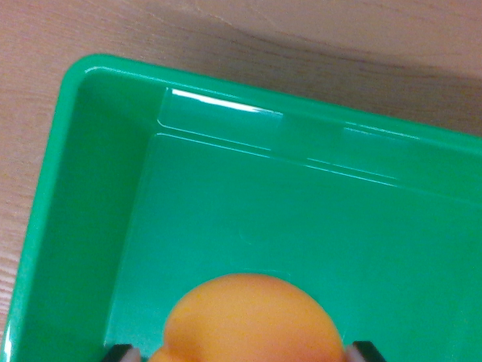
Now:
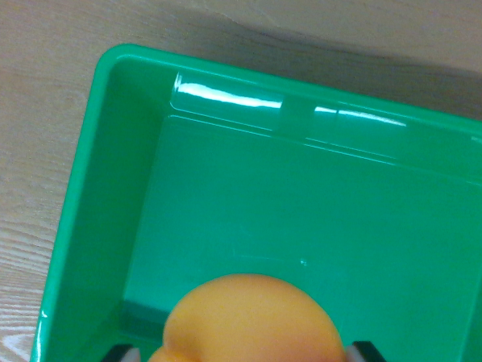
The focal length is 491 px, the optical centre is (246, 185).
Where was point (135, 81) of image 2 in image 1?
[111, 97]
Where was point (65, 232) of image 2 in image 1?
[25, 281]
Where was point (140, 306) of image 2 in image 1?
hidden
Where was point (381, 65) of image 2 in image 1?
[400, 76]
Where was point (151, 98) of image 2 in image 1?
[134, 116]
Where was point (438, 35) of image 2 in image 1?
[465, 41]
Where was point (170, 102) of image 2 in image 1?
[157, 119]
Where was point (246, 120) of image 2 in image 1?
[244, 139]
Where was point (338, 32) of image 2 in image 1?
[350, 38]
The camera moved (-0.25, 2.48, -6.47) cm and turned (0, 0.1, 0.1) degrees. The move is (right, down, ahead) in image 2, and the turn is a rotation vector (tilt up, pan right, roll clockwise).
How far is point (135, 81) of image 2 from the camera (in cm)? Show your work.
Match in image 1: (111, 97)
Lens distortion: small
With the camera's turn undone = (111, 97) rotated by (0, -0.1, -0.1) degrees = (110, 97)
Parallax in x = 110 - 135 = -25 px
Pixels from centre = 110 - 246 = -136 px
Depth = (focal length * move right - pixels from centre * move ahead) / parallax = (491 * (-0.25) - (-136) * (-6.47)) / (-25) = (-122.75 - 879.92) / (-25) = -1002.67 / (-25) = 40.1 cm
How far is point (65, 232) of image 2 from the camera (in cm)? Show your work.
Match in image 1: (25, 281)
Lens distortion: small
With the camera's turn undone = (25, 281) rotated by (0, -0.1, -0.1) degrees = (24, 281)
Parallax in y = 281 - 232 = 49 px
Pixels from centre = 281 - 185 = 96 px
Depth = (focal length * move down - pixels from centre * move ahead) / parallax = (491 * 2.48 - 96 * (-6.47)) / 49 = (1217.68 - (-621.12)) / 49 = 1838.8 / 49 = 37.5 cm
